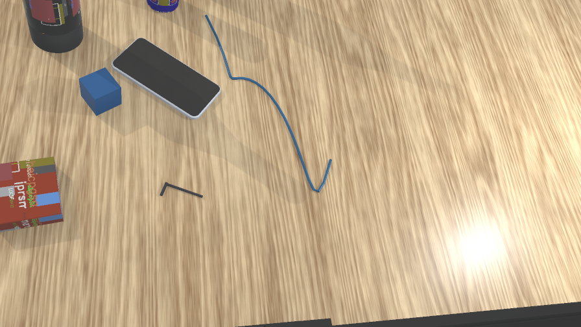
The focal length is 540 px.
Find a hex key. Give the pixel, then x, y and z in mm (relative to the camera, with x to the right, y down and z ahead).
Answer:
(179, 189), at (-156, 36, 766)

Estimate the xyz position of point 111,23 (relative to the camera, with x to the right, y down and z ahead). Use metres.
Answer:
(-0.290, -0.226, 0.878)

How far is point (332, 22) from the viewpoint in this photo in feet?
3.303

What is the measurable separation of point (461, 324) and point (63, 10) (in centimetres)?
67.2

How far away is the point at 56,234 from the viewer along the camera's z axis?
0.697m

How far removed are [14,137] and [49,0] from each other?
19.3 centimetres

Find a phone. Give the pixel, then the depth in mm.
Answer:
(166, 78), 845 mm

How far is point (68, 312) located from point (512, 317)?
51.7 cm

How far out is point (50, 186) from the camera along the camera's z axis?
2.291 ft

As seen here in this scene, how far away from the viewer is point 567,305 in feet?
1.227

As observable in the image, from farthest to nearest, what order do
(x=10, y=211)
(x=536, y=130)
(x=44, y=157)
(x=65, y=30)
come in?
(x=536, y=130), (x=65, y=30), (x=44, y=157), (x=10, y=211)

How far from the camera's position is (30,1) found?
2.427ft

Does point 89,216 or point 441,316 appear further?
point 89,216

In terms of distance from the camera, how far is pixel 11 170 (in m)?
0.695

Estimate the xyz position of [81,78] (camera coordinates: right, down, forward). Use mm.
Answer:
(-296, -120, 767)

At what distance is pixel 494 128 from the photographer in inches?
38.63

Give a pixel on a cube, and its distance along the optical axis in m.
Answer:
[100, 91], 0.766 m

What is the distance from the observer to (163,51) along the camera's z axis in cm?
86.7

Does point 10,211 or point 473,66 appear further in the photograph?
point 473,66

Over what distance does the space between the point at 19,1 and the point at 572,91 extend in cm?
102.4
